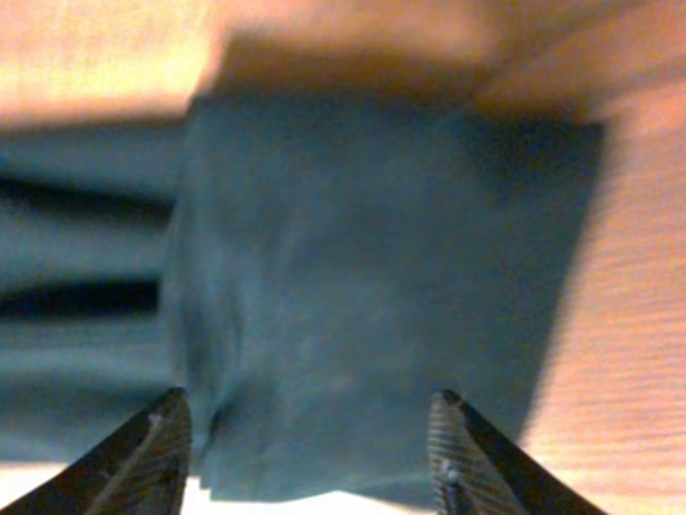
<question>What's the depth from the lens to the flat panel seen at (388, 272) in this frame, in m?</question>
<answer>Approx. 0.178 m.</answer>
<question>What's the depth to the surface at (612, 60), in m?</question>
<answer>Approx. 0.144 m.</answer>
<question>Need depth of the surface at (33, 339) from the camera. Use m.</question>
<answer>Approx. 0.194 m.</answer>
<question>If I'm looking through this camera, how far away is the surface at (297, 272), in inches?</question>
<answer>Approx. 7.1 in.</answer>
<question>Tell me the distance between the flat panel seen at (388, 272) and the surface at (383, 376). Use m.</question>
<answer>Approx. 0.050 m.</answer>
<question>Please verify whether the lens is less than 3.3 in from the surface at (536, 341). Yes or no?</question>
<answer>No.</answer>
